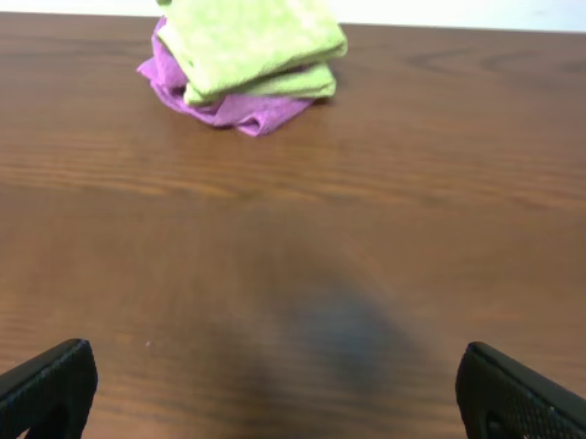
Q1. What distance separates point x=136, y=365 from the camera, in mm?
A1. approx. 245 millimetres

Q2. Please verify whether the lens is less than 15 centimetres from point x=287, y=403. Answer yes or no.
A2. no

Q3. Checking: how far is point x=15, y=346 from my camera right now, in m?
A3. approx. 0.246 metres

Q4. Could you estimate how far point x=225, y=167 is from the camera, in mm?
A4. approx. 364 millimetres

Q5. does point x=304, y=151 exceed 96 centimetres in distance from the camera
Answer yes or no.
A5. no

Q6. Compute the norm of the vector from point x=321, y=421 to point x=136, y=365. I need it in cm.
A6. approx. 12.0 centimetres

